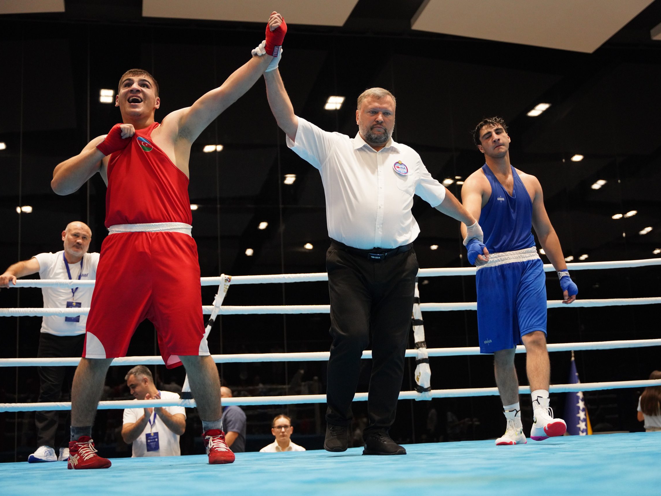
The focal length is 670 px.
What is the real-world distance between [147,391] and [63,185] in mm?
2107

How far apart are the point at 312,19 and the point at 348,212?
5.68 metres

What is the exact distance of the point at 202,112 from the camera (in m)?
2.70

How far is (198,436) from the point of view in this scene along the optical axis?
7.32m

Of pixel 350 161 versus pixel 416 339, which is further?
pixel 416 339

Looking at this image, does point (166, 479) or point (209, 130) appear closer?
point (166, 479)

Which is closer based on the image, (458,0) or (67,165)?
(67,165)

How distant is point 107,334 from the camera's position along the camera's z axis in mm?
2483

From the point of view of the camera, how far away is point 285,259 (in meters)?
7.89

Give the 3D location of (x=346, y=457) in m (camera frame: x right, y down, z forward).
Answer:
(0.06, 0.83, 2.66)

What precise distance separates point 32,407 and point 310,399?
145cm

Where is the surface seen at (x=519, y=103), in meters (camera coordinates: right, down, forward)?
(2.46, -1.88, 8.73)

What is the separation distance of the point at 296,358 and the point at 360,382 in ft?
9.46

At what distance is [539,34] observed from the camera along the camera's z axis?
819 centimetres

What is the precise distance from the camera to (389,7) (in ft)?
25.8

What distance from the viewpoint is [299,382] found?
25.2 ft

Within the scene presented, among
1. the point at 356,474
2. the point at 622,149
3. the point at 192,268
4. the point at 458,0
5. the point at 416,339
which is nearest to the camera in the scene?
the point at 356,474

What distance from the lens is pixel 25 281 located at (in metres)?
3.60

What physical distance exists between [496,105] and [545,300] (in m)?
5.92

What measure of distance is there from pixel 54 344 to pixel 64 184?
76.7 inches

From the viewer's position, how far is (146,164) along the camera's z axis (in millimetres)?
2590

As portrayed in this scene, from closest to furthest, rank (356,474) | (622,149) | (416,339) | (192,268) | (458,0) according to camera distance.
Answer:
(356,474) < (192,268) < (416,339) < (458,0) < (622,149)

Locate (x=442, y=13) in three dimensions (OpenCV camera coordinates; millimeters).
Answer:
(1294, -2716, 7757)
